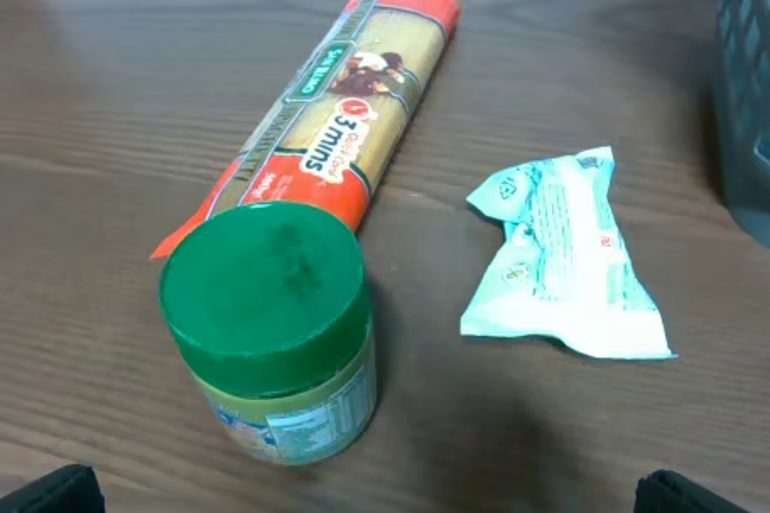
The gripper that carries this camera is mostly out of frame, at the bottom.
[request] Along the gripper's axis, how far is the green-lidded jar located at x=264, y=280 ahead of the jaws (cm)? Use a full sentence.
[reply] Depth-wise, along the approach, the green-lidded jar located at x=264, y=280 lies in front of the fingers by 9 cm.
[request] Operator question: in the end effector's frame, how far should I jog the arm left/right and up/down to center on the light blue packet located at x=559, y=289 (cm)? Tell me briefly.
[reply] You'd move 8 cm right and 2 cm down.
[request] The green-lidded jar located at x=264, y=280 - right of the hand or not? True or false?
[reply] False.
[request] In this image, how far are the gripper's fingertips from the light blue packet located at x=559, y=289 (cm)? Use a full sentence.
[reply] The distance separating the light blue packet located at x=559, y=289 from the fingertips is 16 cm.
